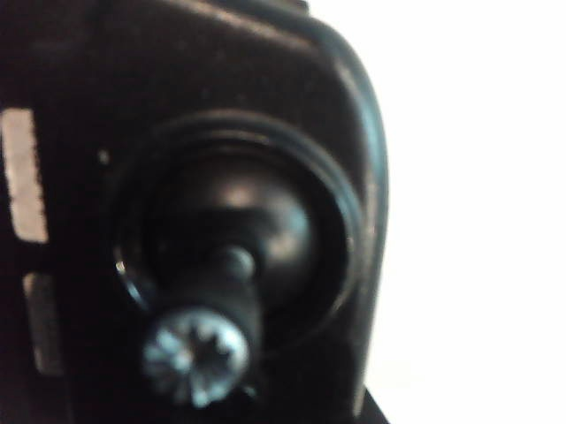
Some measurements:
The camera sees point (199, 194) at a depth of 54 millimeters.
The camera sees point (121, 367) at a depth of 64 millimeters.
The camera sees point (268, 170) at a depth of 53 millimeters.
